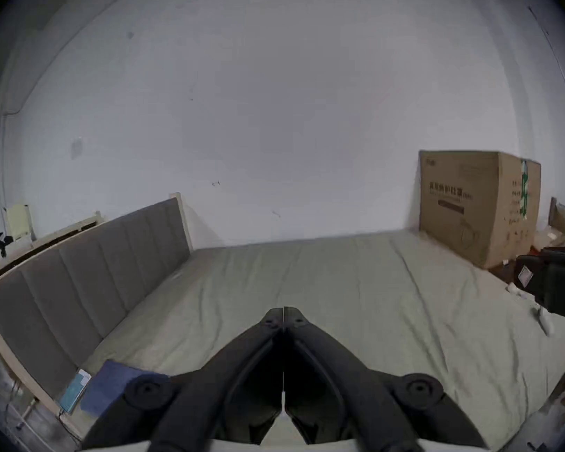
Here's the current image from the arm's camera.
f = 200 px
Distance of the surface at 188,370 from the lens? About 14 inches.
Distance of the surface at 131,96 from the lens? About 36 inches.
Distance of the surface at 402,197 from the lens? About 42 inches.
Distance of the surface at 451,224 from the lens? About 31 inches.
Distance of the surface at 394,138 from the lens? About 38 inches.
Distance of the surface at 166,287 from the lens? About 30 inches.
